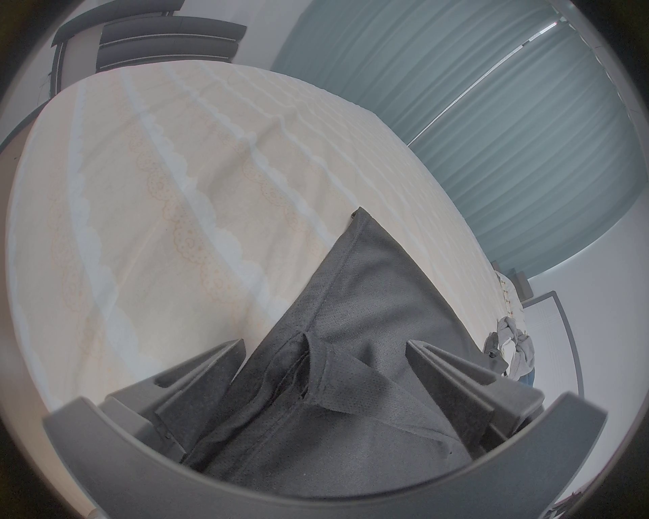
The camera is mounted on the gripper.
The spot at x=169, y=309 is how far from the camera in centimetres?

6.8

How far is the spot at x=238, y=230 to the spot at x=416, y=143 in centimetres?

158.3

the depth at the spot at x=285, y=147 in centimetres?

18.1

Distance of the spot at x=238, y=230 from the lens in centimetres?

11.1

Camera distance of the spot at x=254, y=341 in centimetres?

8.8

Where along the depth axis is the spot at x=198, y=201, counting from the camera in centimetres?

9.9

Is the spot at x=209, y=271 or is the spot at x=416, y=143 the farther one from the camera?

spot at x=416, y=143

